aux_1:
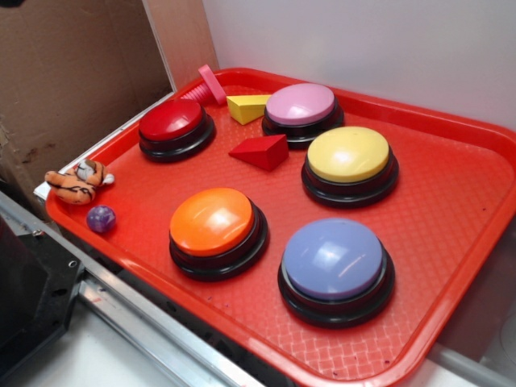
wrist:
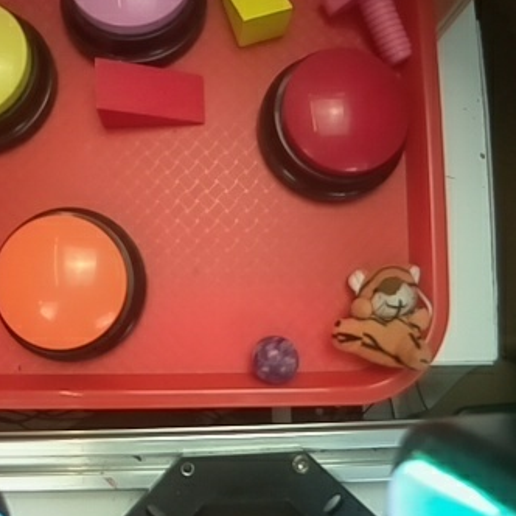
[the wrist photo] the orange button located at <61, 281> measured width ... 7.9 centimeters
